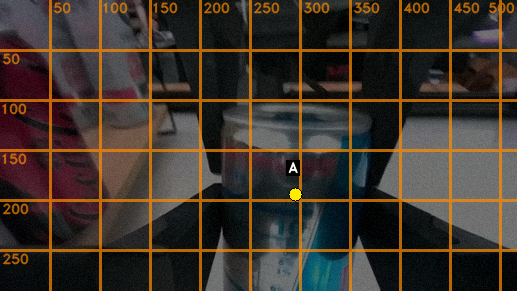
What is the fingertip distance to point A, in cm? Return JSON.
{"value_cm": 3.3}
